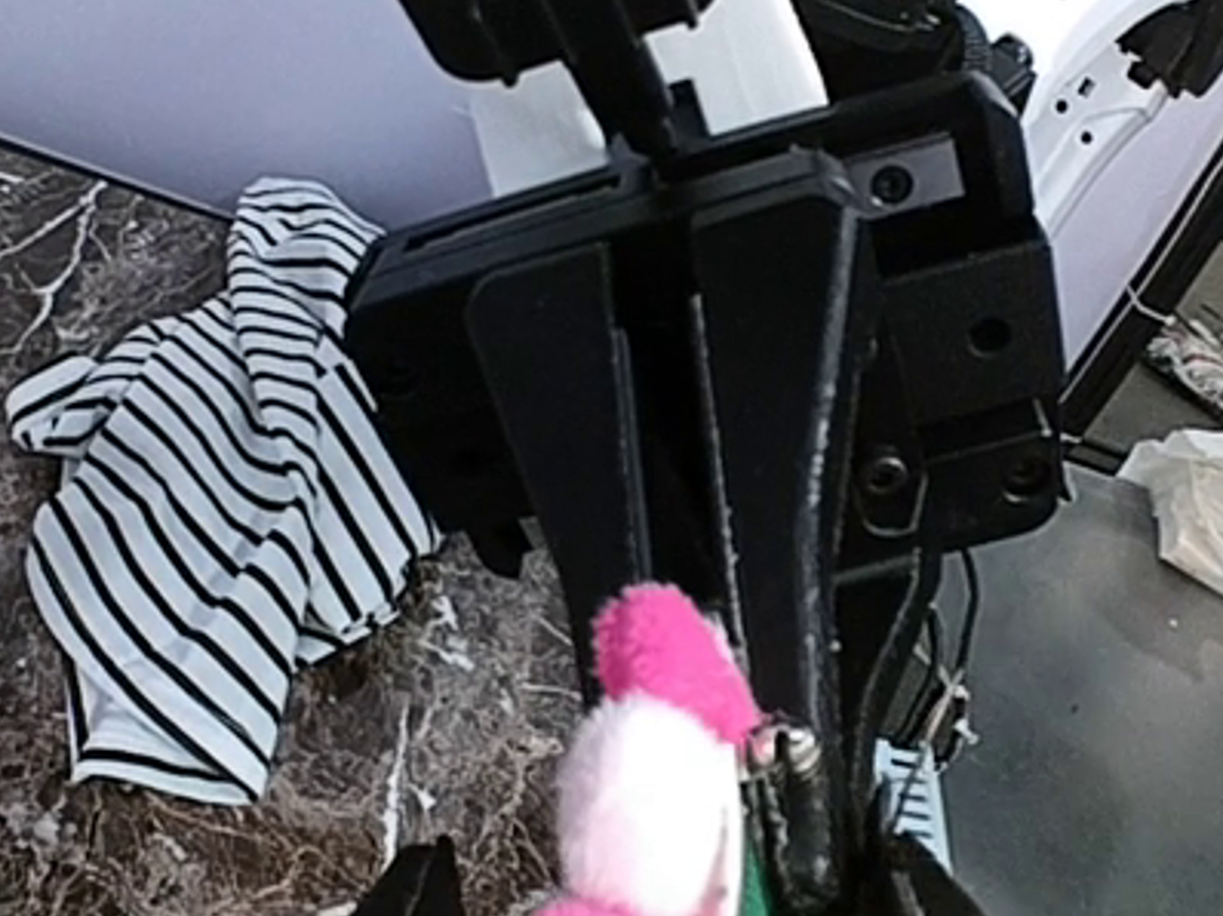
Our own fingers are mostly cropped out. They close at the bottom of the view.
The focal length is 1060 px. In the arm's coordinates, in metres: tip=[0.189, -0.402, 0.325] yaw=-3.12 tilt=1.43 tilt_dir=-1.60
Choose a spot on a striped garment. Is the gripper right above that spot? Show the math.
Striped garment: at (232, 530)
Spot straight below the gripper: (644, 896)
Error right in the image ≈ -0.102 m
Error up in the image ≈ 0.281 m
Image right, in the arm's axes = (cos(yaw), sin(yaw)) = (cos(-3.12), sin(-3.12)) = (-1.000, -0.022)
Image up, in the arm's axes = (-sin(yaw), cos(yaw)) = (0.022, -1.000)
Move = error right · image right + error up · image up = -0.102 · (-1.000, -0.022) + 0.281 · (0.022, -1.000) = (0.108, -0.279) m
Goal = tip + move = (0.189, -0.402) + (0.108, -0.279) = (0.297, -0.681) m
Length of the move = √(0.108² + (-0.279)²) = 0.299 m
Lined up (within 0.02 m)? 0.299 ≥ 0.02, so no
